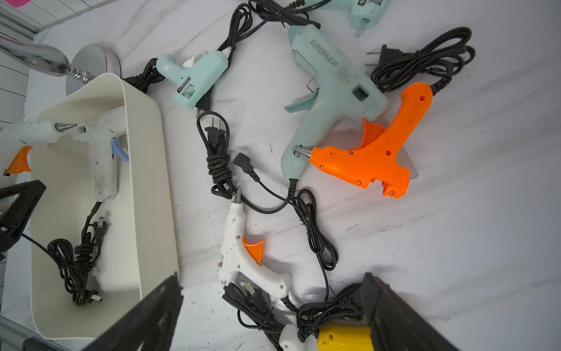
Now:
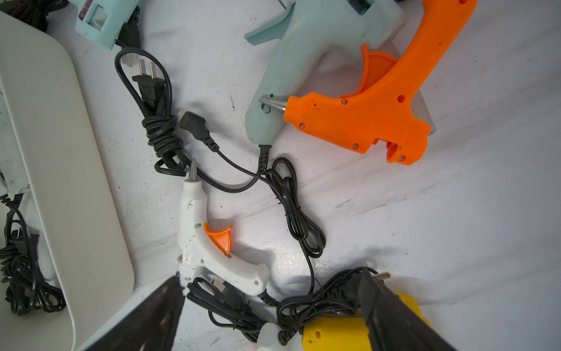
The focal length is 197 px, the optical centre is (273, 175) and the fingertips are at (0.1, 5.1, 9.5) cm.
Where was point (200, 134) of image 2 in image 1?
[247, 169]
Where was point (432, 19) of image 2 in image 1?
[405, 107]
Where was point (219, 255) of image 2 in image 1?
[252, 262]
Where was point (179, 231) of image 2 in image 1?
[223, 240]
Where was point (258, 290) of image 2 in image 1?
[282, 294]
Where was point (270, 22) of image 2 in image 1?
[301, 98]
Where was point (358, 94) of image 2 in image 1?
[360, 148]
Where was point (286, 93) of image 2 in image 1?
[311, 145]
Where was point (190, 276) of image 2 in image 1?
[226, 279]
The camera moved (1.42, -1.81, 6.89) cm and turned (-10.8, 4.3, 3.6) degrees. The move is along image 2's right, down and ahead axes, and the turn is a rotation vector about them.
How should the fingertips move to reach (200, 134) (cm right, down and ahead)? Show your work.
In image 1: (247, 169)
Lens distortion: small
Corrected for the turn = (247, 169) rotated by (10.8, -4.3, -3.6) degrees = (229, 133)
Shift in x = 229 − 200 = 29 px
Pixels from centre = 229 − 273 = -44 px
Depth = (focal length × move right − pixels from centre × move ahead) ÷ shift = (197 × 1.42 − (-44) × 6.89) ÷ 29 = (279.74 − (-303.16)) ÷ 29 = 582.9 ÷ 29 = 20.1 cm
Right of the camera ≈ -7.5 cm
Down from the camera ≈ -3.9 cm
From the fingertips = (right, down, depth) − fingertips = (-7.5, -3.9, 20.1) − (0.1, 5.1, 9.5) = (-7.6, -9.0, 10.6) cm
Between the fingers? no
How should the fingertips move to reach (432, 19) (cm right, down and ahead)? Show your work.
In image 1: (405, 107)
Lens distortion: small
Corrected for the turn = (405, 107) rotated by (10.8, -4.3, -3.6) degrees = (389, 58)
Shift in x = 389 − 432 = -43 px
Pixels from centre = 389 − 273 = 116 px
Depth = (focal length × move right − pixels from centre × move ahead) ÷ shift = (197 × 1.42 − 116 × 6.89) ÷ (-43) = (279.74 − 799.24) ÷ (-43) = -519.5 ÷ (-43) = 12.1 cm
Right of the camera ≈ 9.8 cm
Down from the camera ≈ -9.0 cm
From the fingertips = (right, down, depth) − fingertips = (9.8, -9.0, 12.1) − (0.1, 5.1, 9.5) = (9.7, -14.1, 2.6) cm
Between the fingers? no
